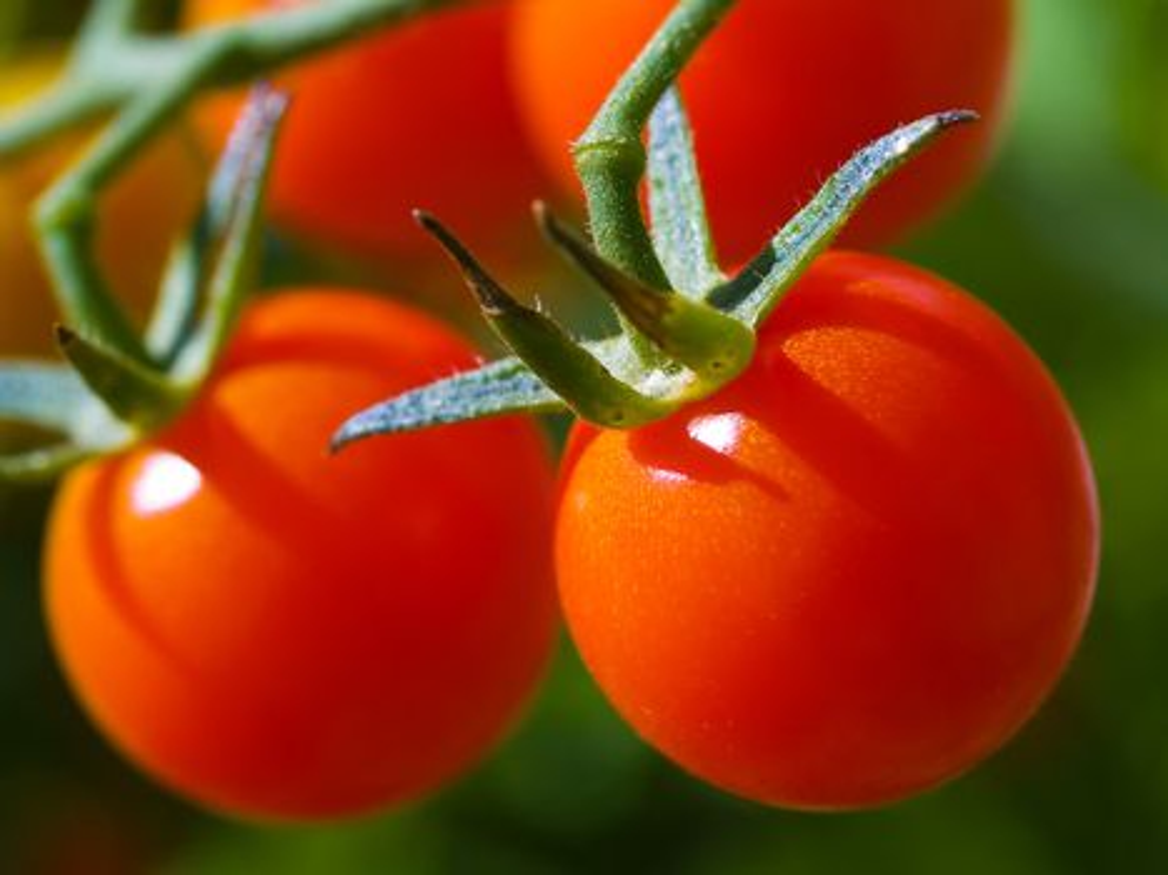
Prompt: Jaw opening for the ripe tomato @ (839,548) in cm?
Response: 2.7

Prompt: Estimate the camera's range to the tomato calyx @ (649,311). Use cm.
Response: 16.5

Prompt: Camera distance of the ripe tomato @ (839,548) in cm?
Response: 16.6

